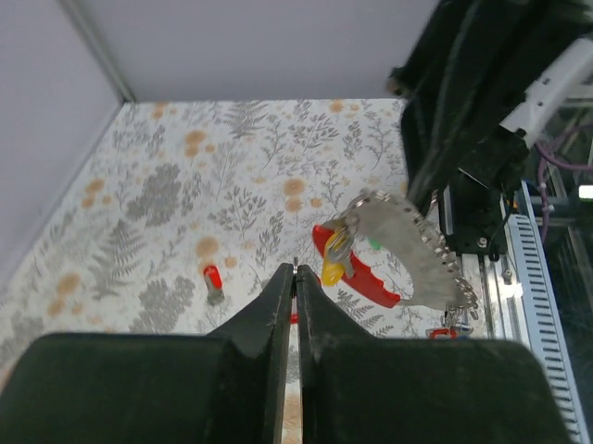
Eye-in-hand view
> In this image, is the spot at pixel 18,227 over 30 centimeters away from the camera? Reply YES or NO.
YES
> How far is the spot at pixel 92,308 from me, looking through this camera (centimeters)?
Roughly 55.7 centimeters
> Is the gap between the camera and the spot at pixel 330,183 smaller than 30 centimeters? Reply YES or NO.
NO
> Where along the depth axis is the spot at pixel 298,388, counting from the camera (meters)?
Roughly 0.450 meters
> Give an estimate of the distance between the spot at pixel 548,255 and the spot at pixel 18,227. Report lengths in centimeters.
Roughly 87.8 centimeters
